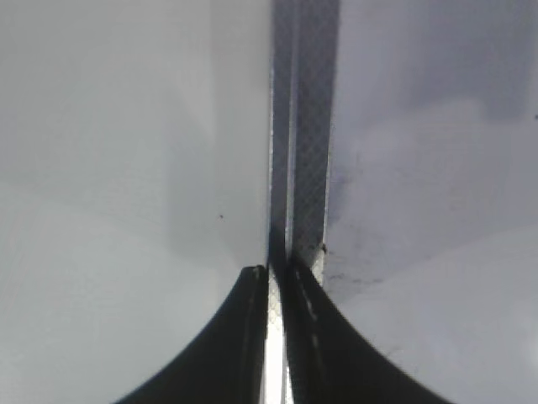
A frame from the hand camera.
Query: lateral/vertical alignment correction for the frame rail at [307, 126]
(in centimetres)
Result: 0.9 right, 4.9 up
